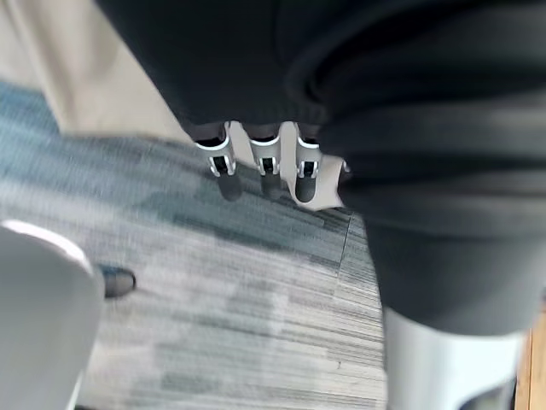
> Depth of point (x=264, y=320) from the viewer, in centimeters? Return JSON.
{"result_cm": 53.3}
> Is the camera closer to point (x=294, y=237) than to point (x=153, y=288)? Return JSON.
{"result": false}
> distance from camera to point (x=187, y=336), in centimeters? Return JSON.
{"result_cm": 47.2}
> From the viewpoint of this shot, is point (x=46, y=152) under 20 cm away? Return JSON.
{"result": false}
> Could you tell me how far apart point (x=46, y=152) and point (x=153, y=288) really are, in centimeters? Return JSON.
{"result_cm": 27.5}
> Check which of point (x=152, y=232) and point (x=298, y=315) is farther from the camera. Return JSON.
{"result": "point (x=298, y=315)"}
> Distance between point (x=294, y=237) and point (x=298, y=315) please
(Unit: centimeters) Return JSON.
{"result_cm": 17.1}
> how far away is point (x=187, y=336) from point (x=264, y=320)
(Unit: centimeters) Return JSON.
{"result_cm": 15.1}
